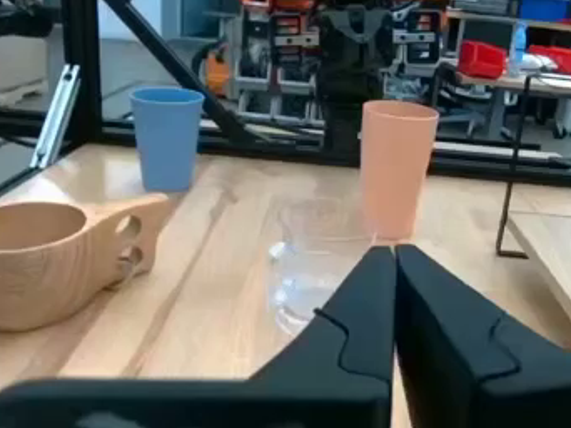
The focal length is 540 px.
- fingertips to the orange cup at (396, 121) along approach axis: 39 cm
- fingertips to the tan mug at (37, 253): 31 cm
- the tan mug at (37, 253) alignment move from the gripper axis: left 20 cm and down 11 cm
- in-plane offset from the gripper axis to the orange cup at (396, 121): right 4 cm and down 7 cm
